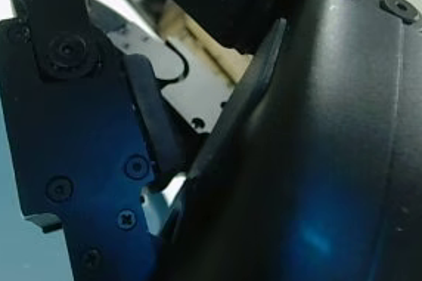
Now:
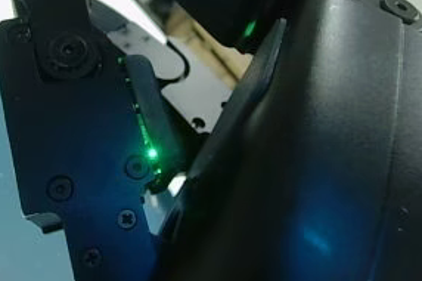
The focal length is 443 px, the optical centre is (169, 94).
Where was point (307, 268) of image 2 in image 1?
on the gripper
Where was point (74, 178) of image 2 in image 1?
on the gripper
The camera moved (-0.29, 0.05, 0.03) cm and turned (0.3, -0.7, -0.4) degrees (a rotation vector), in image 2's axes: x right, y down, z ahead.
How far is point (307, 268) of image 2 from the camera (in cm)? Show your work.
Same point in image 1: it moves with the camera, so can't triangulate
Depth ~ 5.2 cm
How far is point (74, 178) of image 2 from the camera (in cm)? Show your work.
Same point in image 1: it moves with the camera, so can't triangulate
Depth ~ 7.2 cm
